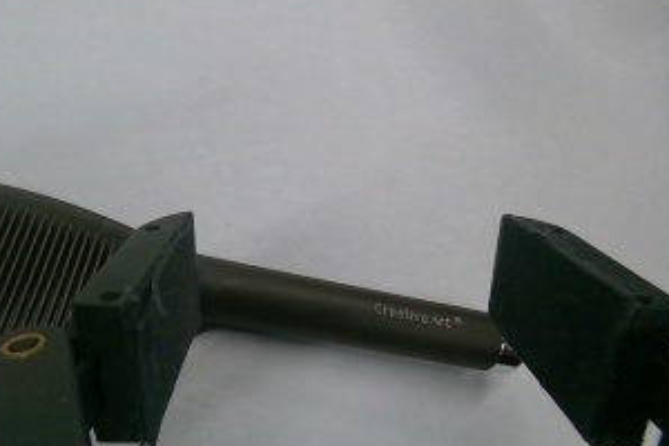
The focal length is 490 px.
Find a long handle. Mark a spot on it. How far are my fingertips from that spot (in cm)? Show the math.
Where the fingertips would meet: pixel (340, 249), depth ≈ 11.2 cm
Long handle: pixel (259, 299), depth ≈ 14.6 cm
Forward = object depth - fingertip depth = 14.6 - 11.2 = 3.4 cm
Right of the fingertips ≈ -2.1 cm
Down from the fingertips ≈ 1.6 cm
Distance = √(forward² + right² + down²) = √(3.4² + (-2.1)² + 1.6²) = 4.3 cm
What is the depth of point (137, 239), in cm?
8.9
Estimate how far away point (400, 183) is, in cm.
19.8
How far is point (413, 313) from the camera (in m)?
0.151
